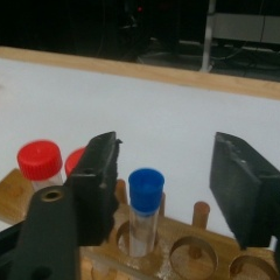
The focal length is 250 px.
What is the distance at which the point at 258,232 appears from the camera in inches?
2.91

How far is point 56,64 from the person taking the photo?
562 mm

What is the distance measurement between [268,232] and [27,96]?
0.436 m

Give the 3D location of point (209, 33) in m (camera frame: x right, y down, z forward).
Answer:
(0.433, -0.667, 1.576)

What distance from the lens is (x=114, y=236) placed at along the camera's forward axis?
0.439 feet

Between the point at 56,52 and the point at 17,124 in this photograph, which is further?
the point at 56,52

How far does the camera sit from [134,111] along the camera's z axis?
378mm

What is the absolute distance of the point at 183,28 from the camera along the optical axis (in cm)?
200.3

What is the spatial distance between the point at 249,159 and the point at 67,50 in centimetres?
173.6

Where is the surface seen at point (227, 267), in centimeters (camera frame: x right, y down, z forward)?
(4.2, 6.1, 12.1)

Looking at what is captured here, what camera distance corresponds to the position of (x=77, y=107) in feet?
1.293

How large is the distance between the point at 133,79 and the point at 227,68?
4.983 ft

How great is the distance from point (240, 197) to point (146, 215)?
5.1cm

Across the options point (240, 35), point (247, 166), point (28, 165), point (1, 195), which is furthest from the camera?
point (240, 35)

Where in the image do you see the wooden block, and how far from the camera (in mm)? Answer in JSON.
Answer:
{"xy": [173, 245], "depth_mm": 132}

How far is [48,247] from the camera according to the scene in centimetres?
5.3

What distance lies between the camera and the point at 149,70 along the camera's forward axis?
51.6cm

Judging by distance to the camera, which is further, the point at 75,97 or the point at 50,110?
the point at 75,97
